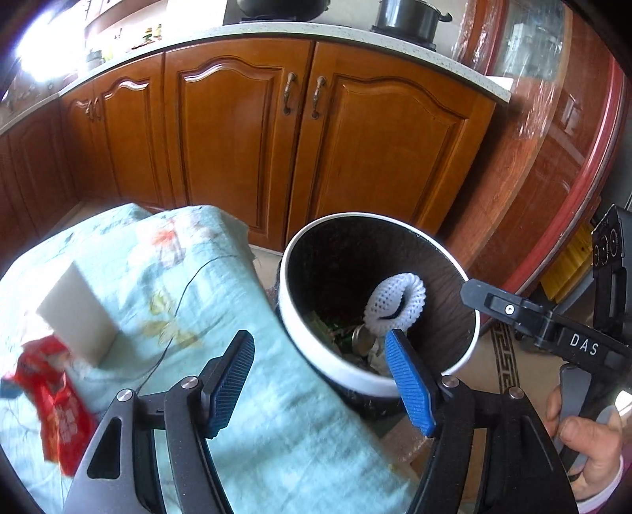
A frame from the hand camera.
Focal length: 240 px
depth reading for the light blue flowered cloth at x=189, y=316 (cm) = 19.6
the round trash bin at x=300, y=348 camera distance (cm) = 19.0
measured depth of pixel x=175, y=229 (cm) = 26.6
